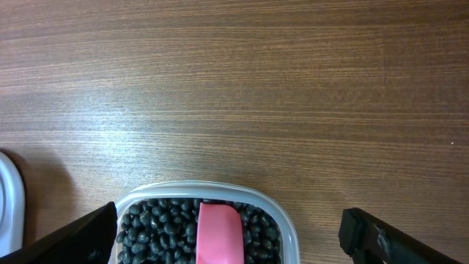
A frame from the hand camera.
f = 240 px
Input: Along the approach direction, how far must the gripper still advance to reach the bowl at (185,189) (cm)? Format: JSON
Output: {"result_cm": 8}
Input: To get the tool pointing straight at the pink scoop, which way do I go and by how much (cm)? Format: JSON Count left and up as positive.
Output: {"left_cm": 1, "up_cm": -8}
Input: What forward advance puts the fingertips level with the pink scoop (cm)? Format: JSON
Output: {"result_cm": 5}
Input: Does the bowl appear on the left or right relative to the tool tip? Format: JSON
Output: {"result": "left"}
